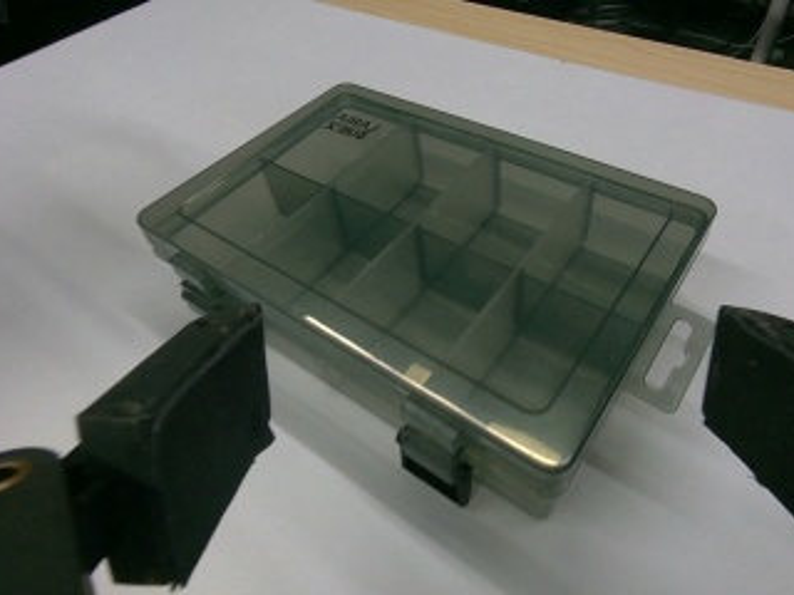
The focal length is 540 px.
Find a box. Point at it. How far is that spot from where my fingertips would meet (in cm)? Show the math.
Where the fingertips would meet: at (480, 338), depth ≈ 11.2 cm
Box: at (460, 261), depth ≈ 22.0 cm
Forward = object depth - fingertip depth = 22.0 - 11.2 = 10.8 cm
Right of the fingertips ≈ 0.0 cm
Down from the fingertips ≈ -2.3 cm
Straight-line distance = √(forward² + right² + down²) = √(10.8² + 0.0² + (-2.3)²) = 11.0 cm
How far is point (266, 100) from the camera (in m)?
0.378
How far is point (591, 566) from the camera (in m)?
0.171
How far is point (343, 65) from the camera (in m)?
0.400
